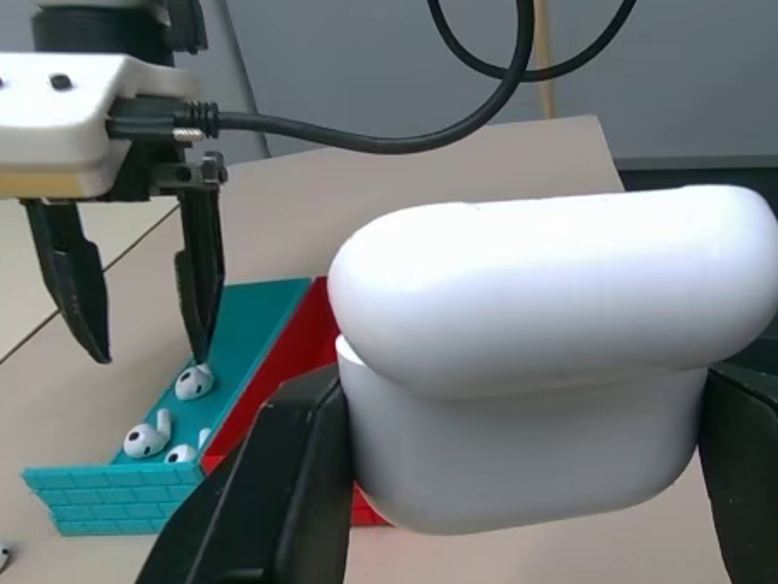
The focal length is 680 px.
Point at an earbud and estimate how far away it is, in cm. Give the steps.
Pixel: (143, 441)
Opposite edges: (124, 454), (170, 423)
Span in pixels = sqrt((170 - 124)**2 + (454 - 423)**2) = 55 px
True span ~ 2.3 cm
Depth = focal length * true span / span in pixels = 680 * 2.3 / 55 = 28.4 cm
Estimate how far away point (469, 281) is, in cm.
6.7
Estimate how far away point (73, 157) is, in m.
0.20
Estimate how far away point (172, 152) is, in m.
0.25
